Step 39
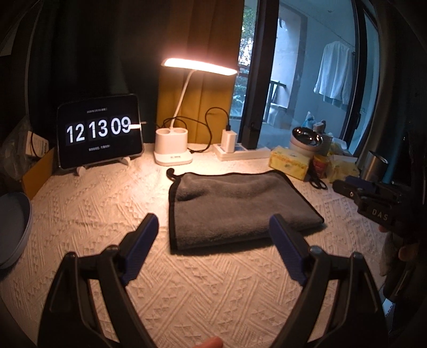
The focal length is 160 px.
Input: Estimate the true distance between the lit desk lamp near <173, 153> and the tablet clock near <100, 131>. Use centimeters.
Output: 22.1 cm
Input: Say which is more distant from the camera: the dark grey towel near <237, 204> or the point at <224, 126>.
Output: The point at <224, 126>
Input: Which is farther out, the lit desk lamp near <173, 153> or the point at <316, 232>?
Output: The lit desk lamp near <173, 153>
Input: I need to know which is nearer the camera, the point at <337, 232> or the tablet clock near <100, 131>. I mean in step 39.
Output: The point at <337, 232>
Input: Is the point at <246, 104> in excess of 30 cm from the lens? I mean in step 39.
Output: Yes
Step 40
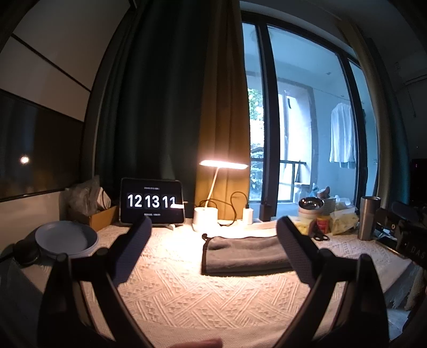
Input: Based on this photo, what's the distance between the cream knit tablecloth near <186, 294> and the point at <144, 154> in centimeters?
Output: 56.3 cm
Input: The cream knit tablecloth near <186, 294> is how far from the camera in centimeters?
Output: 23.7 cm
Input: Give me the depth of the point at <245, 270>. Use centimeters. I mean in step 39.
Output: 20.0 cm
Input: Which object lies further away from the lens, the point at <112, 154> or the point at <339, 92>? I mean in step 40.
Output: The point at <339, 92>
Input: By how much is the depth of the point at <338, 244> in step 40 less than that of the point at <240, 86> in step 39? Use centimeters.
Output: 29.4 cm
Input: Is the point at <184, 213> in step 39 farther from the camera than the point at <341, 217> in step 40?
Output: No
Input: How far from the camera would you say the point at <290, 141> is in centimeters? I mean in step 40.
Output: 244.6 cm
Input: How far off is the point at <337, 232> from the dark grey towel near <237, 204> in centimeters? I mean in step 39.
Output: 23.6 cm
